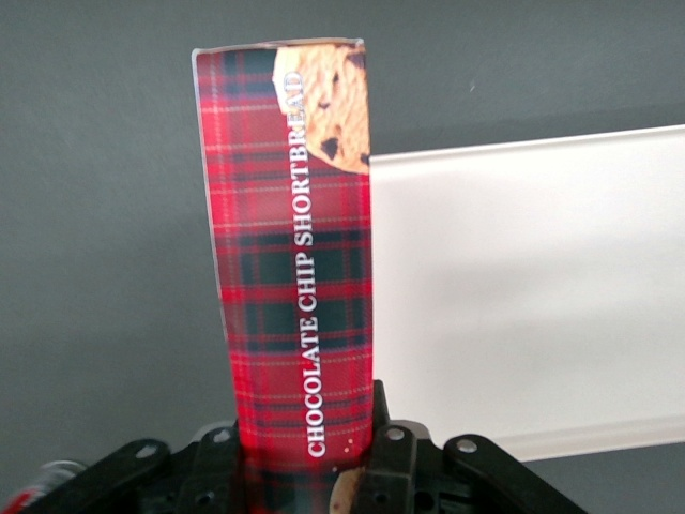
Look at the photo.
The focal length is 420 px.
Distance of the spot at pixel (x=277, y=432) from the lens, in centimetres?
approximately 11.0 centimetres

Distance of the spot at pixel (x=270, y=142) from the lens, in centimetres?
approximately 9.8 centimetres

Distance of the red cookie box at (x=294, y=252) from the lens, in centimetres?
approximately 10.2 centimetres

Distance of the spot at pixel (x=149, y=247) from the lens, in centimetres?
approximately 33.2 centimetres

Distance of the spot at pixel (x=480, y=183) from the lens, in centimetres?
approximately 33.5 centimetres

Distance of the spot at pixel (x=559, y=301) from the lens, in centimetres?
approximately 35.2 centimetres

